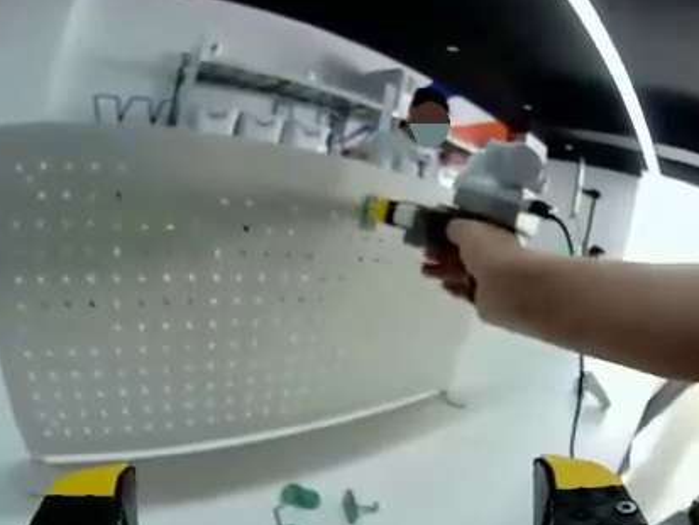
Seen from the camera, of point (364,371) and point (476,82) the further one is point (476,82).
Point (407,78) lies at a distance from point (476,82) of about 1.2 m.
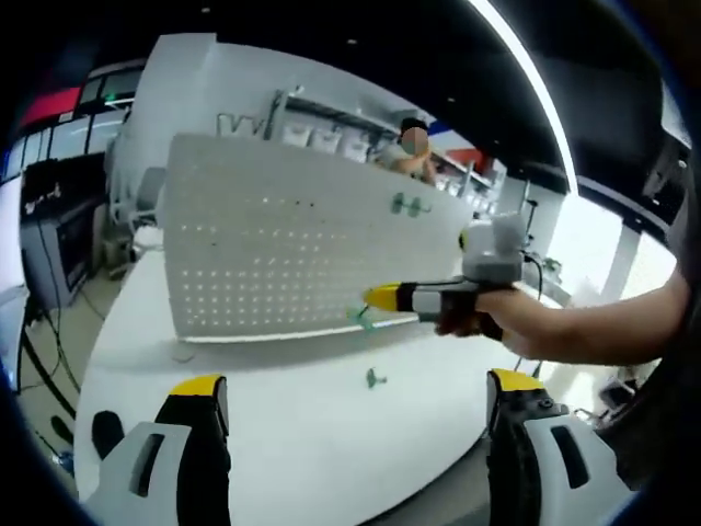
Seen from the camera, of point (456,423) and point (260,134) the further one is point (260,134).
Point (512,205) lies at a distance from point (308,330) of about 5.6 m.
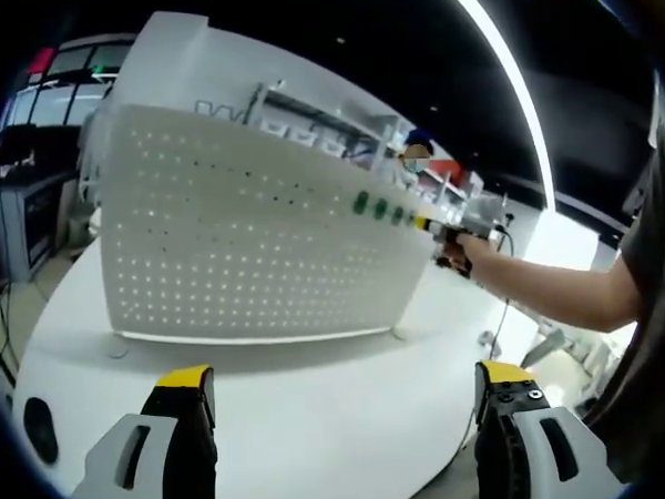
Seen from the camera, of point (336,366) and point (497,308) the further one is point (497,308).
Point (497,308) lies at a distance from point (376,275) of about 1.3 m.
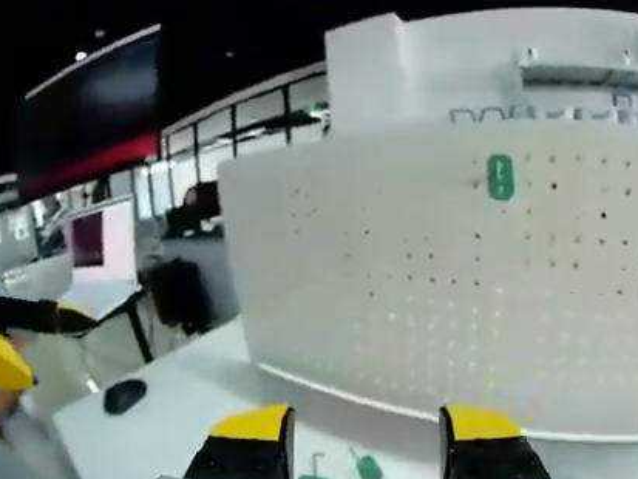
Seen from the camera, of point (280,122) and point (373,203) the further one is point (280,122).
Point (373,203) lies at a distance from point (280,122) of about 4.2 m.
